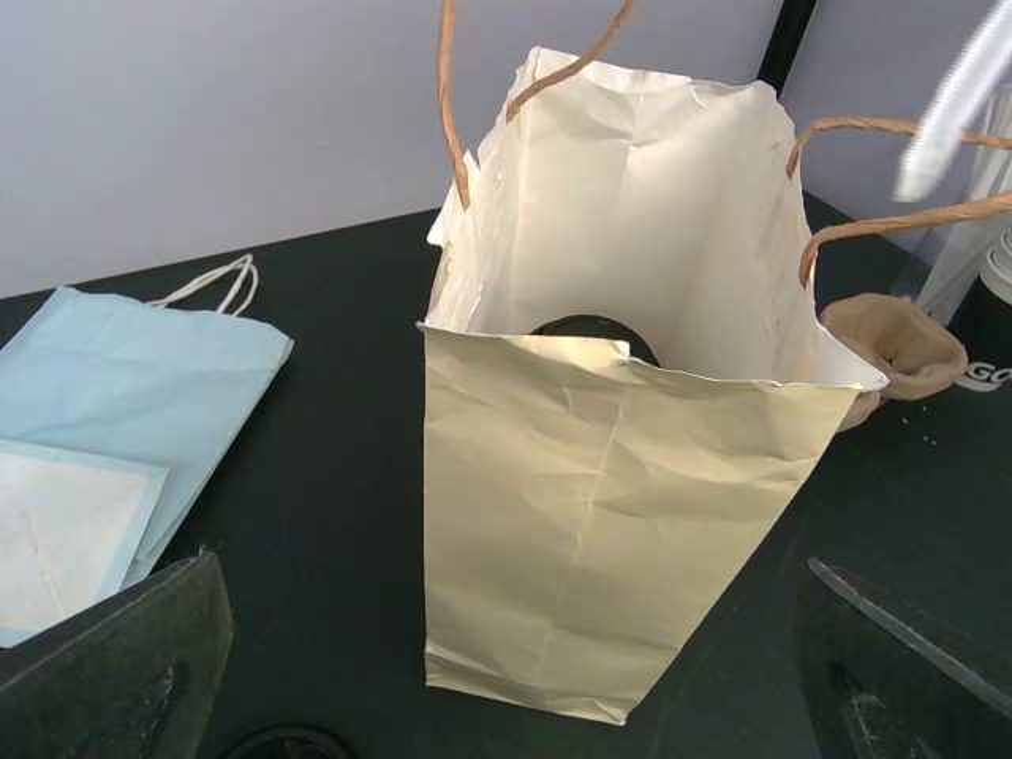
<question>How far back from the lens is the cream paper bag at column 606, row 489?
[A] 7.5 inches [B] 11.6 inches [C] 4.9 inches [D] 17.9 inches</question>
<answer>[A] 7.5 inches</answer>
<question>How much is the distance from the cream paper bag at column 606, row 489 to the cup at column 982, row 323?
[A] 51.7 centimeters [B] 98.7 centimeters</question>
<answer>[A] 51.7 centimeters</answer>
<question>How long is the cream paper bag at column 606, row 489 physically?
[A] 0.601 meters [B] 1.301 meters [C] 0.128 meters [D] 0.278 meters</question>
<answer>[D] 0.278 meters</answer>
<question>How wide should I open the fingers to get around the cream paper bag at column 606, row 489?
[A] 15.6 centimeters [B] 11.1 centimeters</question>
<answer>[B] 11.1 centimeters</answer>
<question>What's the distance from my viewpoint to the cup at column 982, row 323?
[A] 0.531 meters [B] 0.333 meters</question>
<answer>[A] 0.531 meters</answer>
